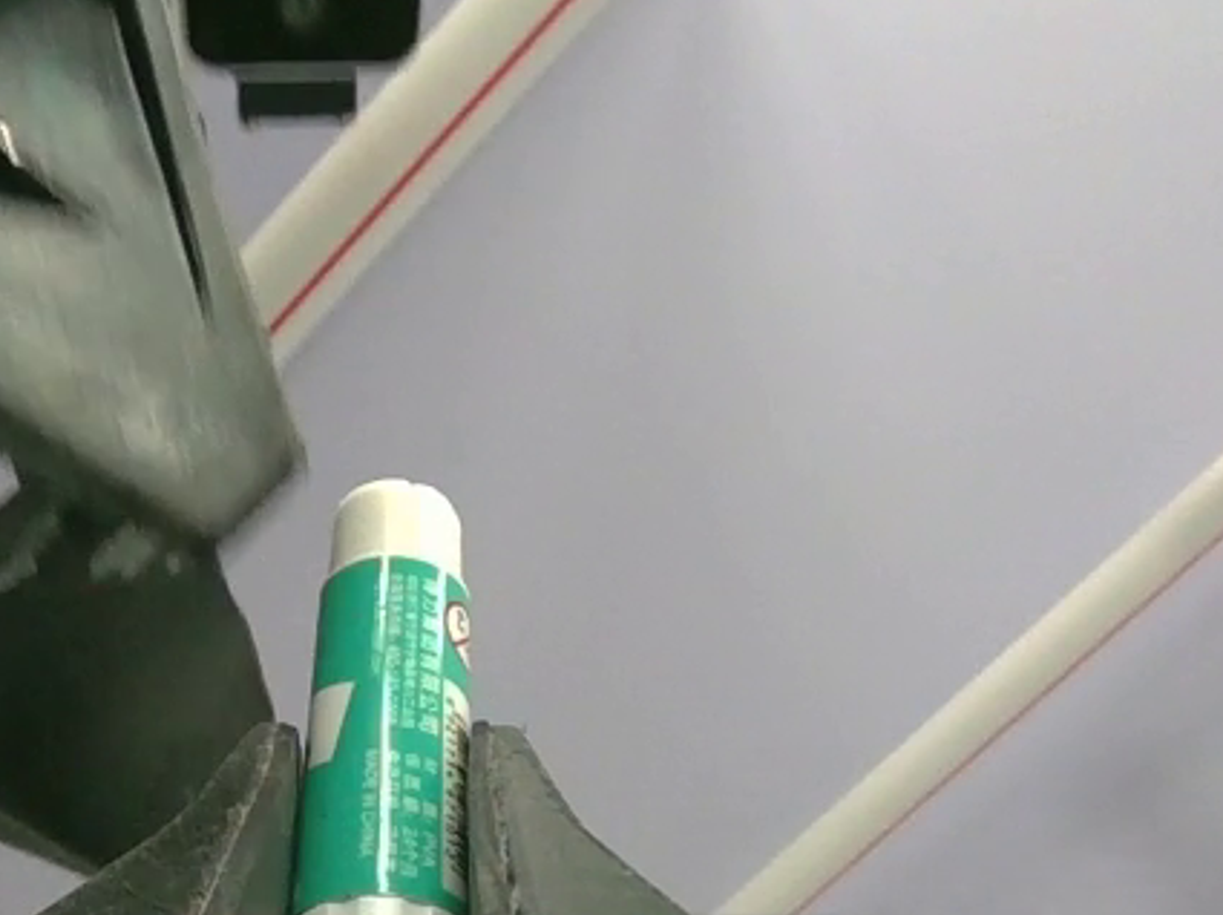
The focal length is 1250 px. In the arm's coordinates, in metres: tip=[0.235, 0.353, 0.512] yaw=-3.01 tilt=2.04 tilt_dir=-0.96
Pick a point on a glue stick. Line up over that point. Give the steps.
Glue stick: at (381, 864)
Spot straight below the gripper: (394, 757)
Offset right in the picture ~ 0.002 m
Offset up in the picture ~ -0.023 m
Picture right, in the arm's axes = (cos(yaw), sin(yaw)) = (cos(-3.01), sin(-3.01)) = (-0.991, -0.131)
Picture up, in the arm's axes = (-sin(yaw), cos(yaw)) = (0.131, -0.991)
Move = offset right * picture right + offset up * picture up = 0.002 * (-0.991, -0.131) + (-0.023) * (0.131, -0.991) = (-0.005, 0.023) m
New position = tip + move = (0.235, 0.353) + (-0.005, 0.023) = (0.230, 0.376) m
Length of the move = sqrt((-0.005)**2 + 0.023**2) = 0.024 m
Lined up already (within 0.02 m)? 0.024 >= 0.02, so no
